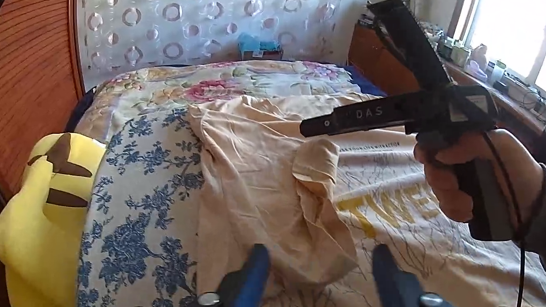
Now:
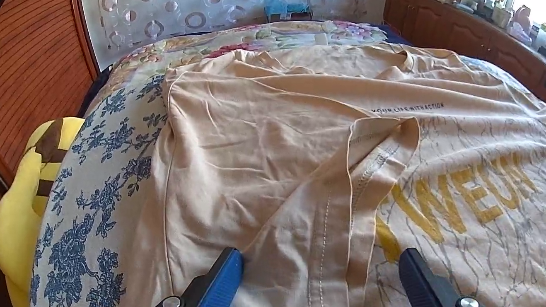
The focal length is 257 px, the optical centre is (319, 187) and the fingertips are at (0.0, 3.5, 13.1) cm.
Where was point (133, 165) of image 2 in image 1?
[179, 178]
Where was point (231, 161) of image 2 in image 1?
[255, 182]
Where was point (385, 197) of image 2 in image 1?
[362, 201]
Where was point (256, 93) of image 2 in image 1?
[266, 135]
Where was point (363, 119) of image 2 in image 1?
[344, 155]
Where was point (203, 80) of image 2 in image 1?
[224, 119]
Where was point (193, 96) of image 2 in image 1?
[221, 132]
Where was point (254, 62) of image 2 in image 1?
[258, 107]
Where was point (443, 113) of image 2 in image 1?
[398, 150]
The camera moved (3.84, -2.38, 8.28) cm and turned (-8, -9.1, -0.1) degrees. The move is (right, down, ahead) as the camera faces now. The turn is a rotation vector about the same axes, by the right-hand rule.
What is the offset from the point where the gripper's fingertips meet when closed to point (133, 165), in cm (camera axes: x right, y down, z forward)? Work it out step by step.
Match in image 1: (179, 178)
Lens distortion: too large to triangulate
Depth ≈ 15.3 cm
Right of the camera ≈ -13.8 cm
Down from the camera ≈ -1.7 cm
Offset = (right, down, depth) - fingertips = (-13.8, -1.7, 15.3) - (0.0, 3.5, 13.1) = (-13.8, -5.2, 2.2) cm
Between the fingers? no
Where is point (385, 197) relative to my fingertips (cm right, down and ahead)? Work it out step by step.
Match in image 1: (362, 201)
Lens distortion: small
Without the rotation = (362, 201) rotated by (8, 9.1, 0.1) degrees = (406, 165)
Parallax in y = 165 - 197 = -32 px
Pixels from centre = 165 - 187 = -22 px
Depth = (focal length * move down - pixels from centre * move ahead) / parallax = (257 * (-2.38) - (-22) * 8.28) / (-32) = (-611.66 - (-182.16)) / (-32) = -429.5 / (-32) = 13.4 cm
Right of the camera = (x - centre x) * depth / focal length = (385 - 319) * 13.4 / 257 = 3.4 cm
Down from the camera = (y - centre y) * depth / focal length = (197 - 187) * 13.4 / 257 = 0.5 cm
Offset = (right, down, depth) - fingertips = (3.4, 0.5, 13.4) - (0.0, 3.5, 13.1) = (3.4, -3.0, 0.3) cm
Between the fingers? no
